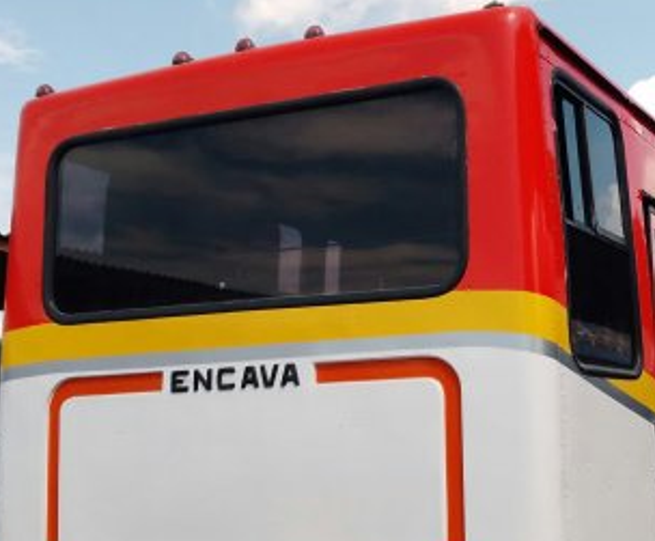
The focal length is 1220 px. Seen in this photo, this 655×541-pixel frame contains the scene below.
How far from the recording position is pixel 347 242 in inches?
183

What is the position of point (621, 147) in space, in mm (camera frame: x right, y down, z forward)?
(1262, -529, 5175)

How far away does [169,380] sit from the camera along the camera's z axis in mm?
4924

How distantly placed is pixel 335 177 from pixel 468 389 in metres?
1.05

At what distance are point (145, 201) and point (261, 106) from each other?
69 centimetres

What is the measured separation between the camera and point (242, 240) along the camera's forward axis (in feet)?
16.2

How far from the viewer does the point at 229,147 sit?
5.07 meters

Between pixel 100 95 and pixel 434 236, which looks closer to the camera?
pixel 434 236

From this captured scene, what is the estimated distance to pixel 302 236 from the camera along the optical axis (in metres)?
4.77

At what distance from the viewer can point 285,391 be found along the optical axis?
15.1 feet

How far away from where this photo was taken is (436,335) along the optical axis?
4.31 metres

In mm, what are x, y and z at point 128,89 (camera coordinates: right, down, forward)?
(-859, -784, 5399)

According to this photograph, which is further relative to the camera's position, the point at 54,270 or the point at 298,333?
the point at 54,270

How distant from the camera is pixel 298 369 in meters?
4.59

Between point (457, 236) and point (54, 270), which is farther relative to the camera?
point (54, 270)

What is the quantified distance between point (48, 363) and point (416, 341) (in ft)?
5.82

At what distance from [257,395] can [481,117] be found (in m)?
1.35

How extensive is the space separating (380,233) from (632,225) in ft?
3.99

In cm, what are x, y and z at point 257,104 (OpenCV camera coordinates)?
(-28, -67, 499)

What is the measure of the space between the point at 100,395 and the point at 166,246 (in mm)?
673

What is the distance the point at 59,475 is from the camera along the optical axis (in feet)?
16.9
